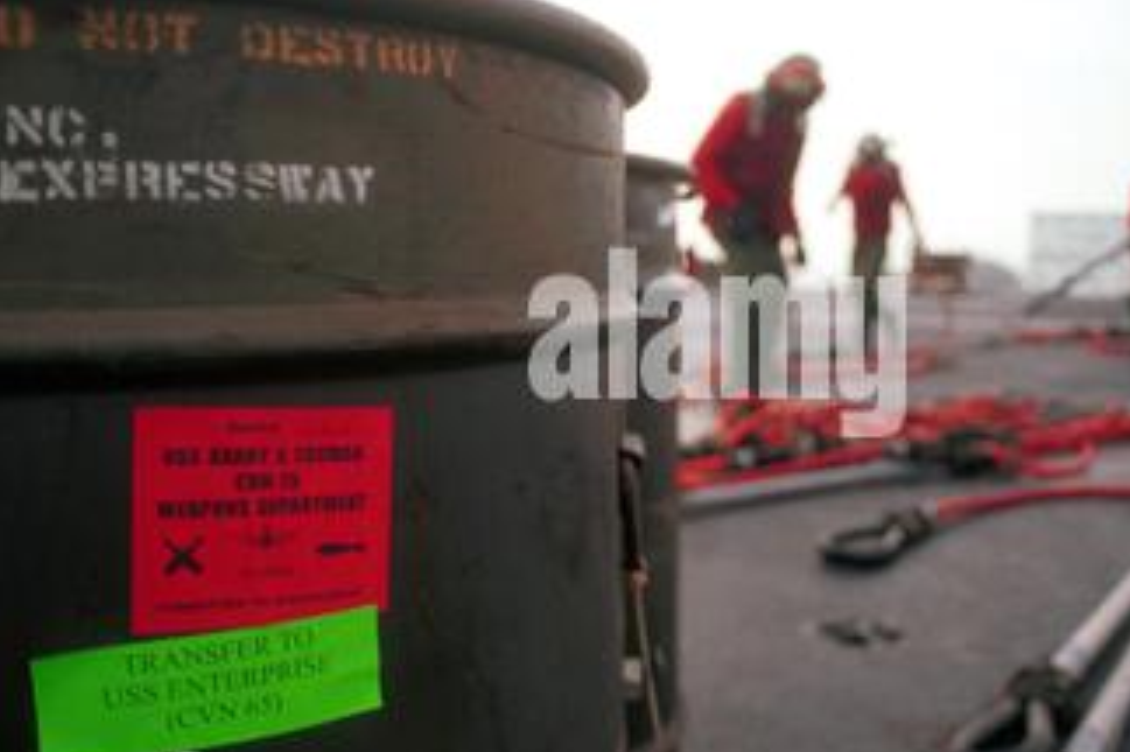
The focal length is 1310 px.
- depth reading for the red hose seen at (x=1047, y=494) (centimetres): 264.9
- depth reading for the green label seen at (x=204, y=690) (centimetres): 86.6
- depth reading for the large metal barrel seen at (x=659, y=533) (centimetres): 133.5
